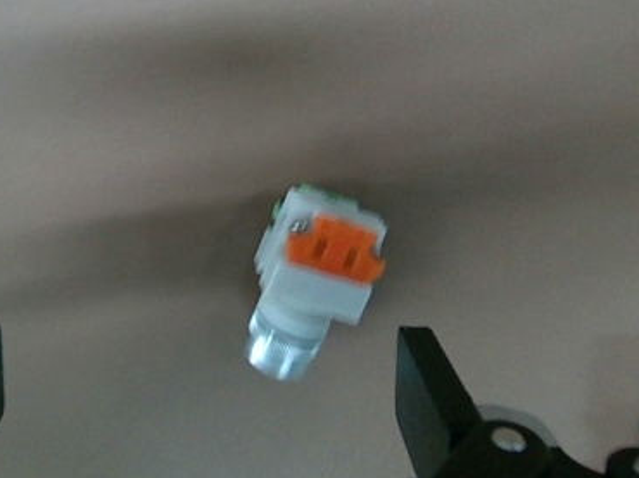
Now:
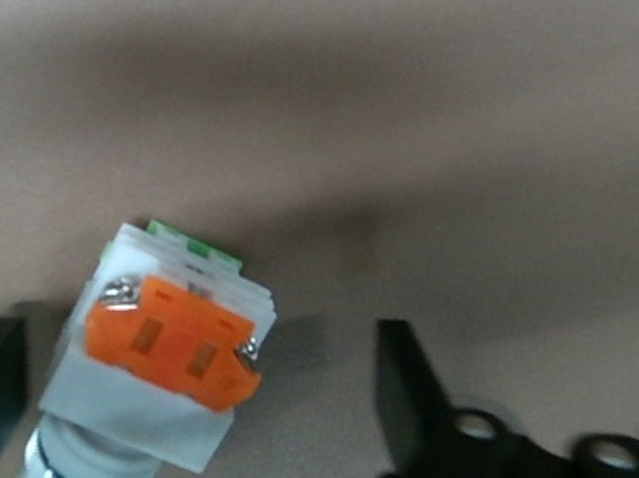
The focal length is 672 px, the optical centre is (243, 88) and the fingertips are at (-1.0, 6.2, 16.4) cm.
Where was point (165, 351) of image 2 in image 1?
[330, 256]
